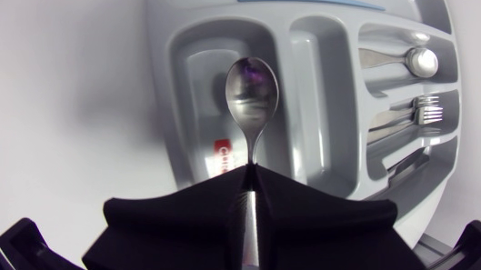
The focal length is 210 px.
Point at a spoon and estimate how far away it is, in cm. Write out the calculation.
Pixel: (250, 81)
Endpoints: (232, 114), (278, 101)
Size in pixels = √((278 - 232)² + (114 - 101)²) = 48 px
Physical size ≈ 2.5 cm
Distance = focal length · physical size / size in pixels = 210 · 2.5 / 48 = 10.9 cm
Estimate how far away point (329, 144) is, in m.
0.15
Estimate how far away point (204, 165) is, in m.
0.13
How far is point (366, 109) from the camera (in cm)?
12.4
